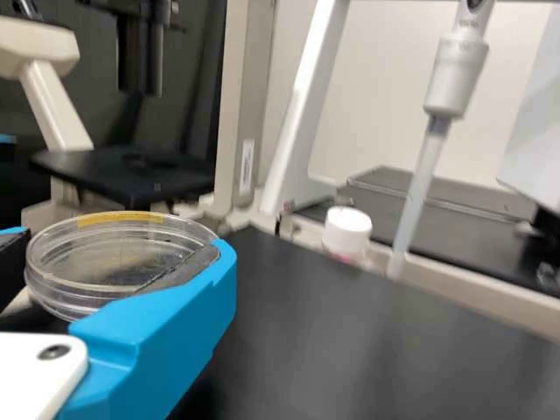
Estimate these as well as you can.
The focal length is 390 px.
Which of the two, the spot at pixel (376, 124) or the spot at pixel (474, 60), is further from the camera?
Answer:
The spot at pixel (376, 124)
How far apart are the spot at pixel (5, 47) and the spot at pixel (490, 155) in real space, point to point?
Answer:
87.2cm
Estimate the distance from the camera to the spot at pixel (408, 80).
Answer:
90.8cm
